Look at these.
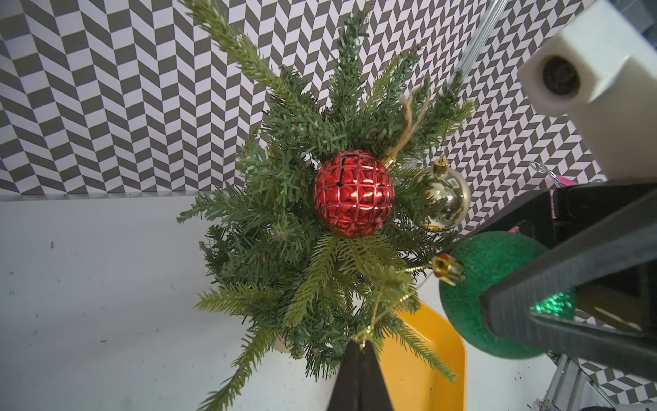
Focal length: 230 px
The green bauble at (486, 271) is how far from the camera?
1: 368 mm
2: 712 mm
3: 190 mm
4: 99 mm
4: 99 mm
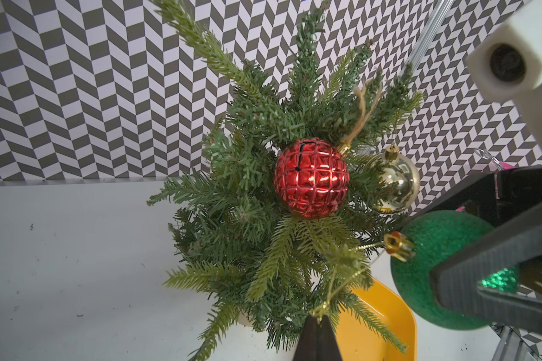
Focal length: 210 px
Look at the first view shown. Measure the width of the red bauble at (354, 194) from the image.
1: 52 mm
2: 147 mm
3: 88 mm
1: 52 mm
